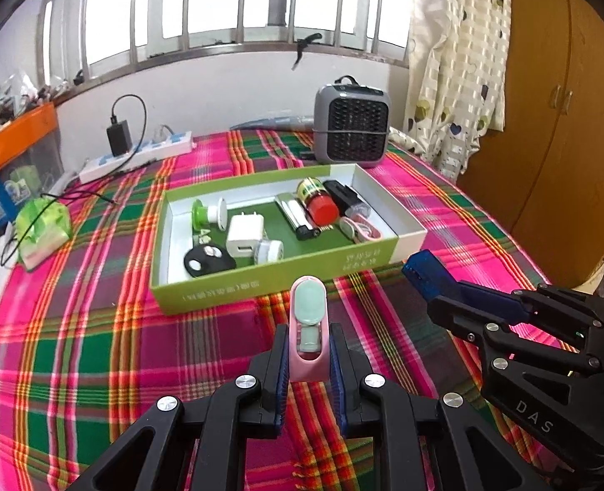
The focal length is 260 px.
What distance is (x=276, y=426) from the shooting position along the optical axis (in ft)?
0.201

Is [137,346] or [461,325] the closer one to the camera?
[461,325]

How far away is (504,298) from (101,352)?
0.951 feet

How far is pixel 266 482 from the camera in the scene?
0.320ft

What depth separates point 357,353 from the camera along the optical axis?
0.091 m

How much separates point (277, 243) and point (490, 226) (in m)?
0.308

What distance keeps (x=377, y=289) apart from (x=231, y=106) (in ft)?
2.011

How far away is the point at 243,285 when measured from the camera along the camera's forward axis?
183 millimetres

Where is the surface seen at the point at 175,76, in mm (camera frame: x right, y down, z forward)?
(-313, -427, 483)

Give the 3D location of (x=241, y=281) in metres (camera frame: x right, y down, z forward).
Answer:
(-0.043, 0.026, 0.180)

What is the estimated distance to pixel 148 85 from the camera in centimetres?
46.5

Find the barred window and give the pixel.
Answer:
[232,11]

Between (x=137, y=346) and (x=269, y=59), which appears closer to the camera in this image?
(x=137, y=346)

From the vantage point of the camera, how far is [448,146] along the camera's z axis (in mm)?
833

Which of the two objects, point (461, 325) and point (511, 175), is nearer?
point (461, 325)

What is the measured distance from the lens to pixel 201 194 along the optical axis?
273 millimetres

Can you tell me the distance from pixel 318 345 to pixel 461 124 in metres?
1.007

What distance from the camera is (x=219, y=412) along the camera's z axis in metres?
0.059
